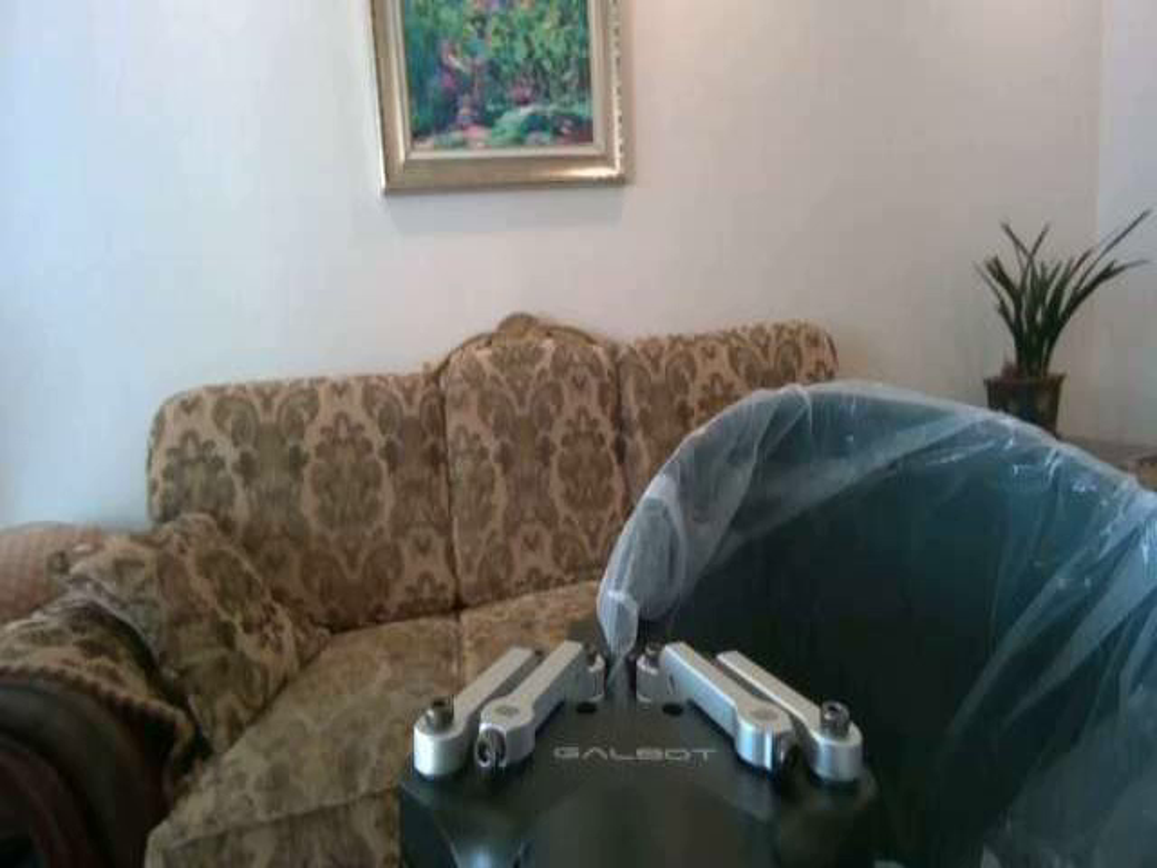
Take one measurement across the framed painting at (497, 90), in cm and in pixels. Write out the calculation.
Real size ≈ 77.7 cm
Edges: (380, 96), (620, 85)
Size in pixels = √((620 - 380)² + (96 - 85)²) = 240 px
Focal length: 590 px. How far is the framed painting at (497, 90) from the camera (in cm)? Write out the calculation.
Distance = focal length × real size / size in pixels = 590 × 77.7 / 240 = 191.0 cm
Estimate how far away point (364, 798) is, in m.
1.009
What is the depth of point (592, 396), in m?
1.767
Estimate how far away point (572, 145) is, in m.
1.981
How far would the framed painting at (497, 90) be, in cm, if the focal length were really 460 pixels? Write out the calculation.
Distance = focal length × real size / size in pixels = 460 × 77.7 / 240 = 148.9 cm
